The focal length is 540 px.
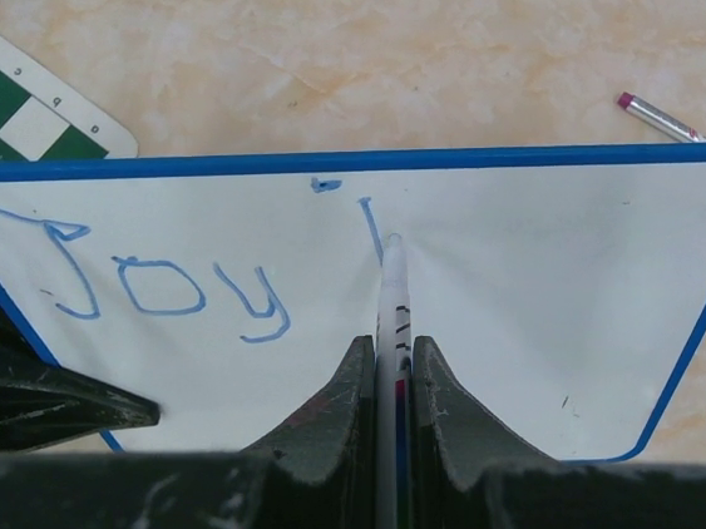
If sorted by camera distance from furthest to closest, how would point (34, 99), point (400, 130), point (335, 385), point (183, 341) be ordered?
point (34, 99)
point (400, 130)
point (183, 341)
point (335, 385)

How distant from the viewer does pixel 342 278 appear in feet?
0.721

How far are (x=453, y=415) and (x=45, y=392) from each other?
0.768ft

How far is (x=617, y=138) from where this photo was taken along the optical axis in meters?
0.357

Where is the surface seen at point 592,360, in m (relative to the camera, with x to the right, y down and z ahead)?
(0.113, 0.045, 0.243)

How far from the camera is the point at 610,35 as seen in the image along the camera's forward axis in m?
0.370

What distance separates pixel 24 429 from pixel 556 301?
25.2 cm

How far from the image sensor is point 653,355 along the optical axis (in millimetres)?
239

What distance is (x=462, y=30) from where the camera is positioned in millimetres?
385

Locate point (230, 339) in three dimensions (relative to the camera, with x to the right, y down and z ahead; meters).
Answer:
(-0.053, 0.033, 0.247)

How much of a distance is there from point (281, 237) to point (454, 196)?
0.218 ft

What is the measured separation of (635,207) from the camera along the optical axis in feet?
0.615

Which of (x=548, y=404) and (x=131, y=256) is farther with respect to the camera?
(x=548, y=404)

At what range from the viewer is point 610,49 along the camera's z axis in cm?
36.8

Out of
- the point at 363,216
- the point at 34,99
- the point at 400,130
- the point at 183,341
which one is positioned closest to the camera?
the point at 363,216

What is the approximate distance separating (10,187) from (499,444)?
0.640 ft

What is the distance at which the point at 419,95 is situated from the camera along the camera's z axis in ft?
1.245

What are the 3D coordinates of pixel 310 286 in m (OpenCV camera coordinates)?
(-0.017, 0.009, 0.224)

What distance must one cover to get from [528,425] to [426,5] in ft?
0.980

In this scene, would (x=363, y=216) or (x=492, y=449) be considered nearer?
(x=492, y=449)

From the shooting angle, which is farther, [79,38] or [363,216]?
[79,38]

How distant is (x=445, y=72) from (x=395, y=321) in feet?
0.936

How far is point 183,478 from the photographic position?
0.035 m
